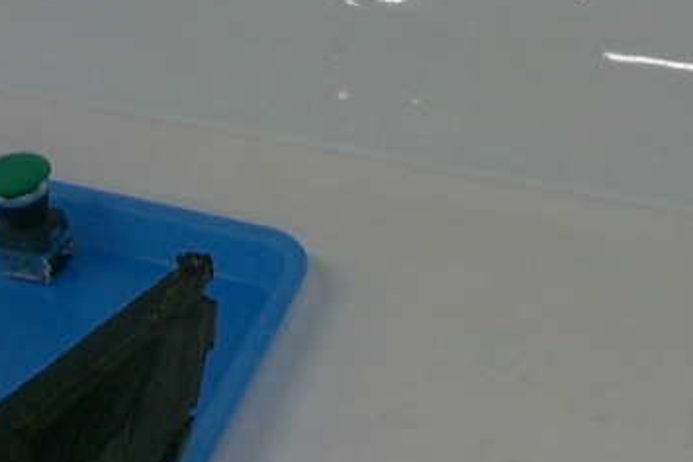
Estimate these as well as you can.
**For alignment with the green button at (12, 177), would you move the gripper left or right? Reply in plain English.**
Aligning the TCP with the green button at (12, 177) requires a shift to the left.

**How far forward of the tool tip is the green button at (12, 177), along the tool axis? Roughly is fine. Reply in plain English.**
The forward distance from the fingertips along the approach axis to the green button at (12, 177) is 0.28 m.

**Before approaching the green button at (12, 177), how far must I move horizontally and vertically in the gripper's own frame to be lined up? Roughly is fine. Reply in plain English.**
In gripper coordinates, pointing the fingers straight at the green button at (12, 177) calls for a shift of 0.27 m to the left and 0.18 m down.

